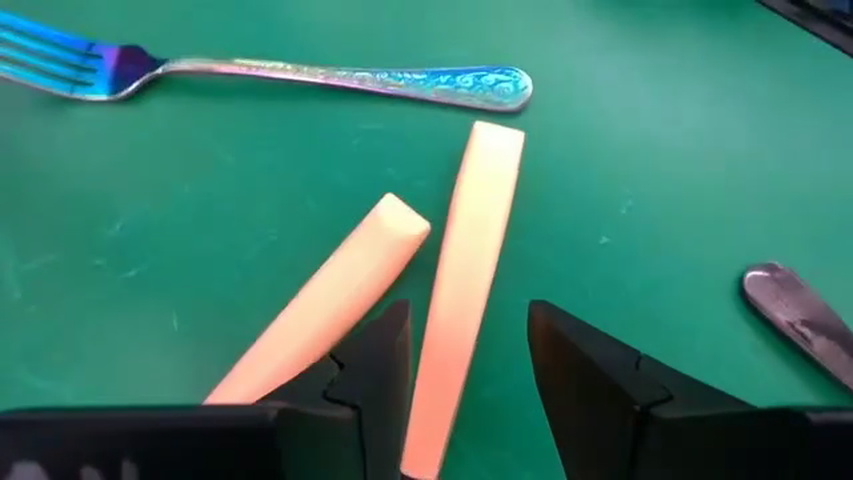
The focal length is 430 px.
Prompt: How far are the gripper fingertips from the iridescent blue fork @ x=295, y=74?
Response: 112mm.

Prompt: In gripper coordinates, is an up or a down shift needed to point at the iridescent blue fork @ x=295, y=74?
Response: Up.

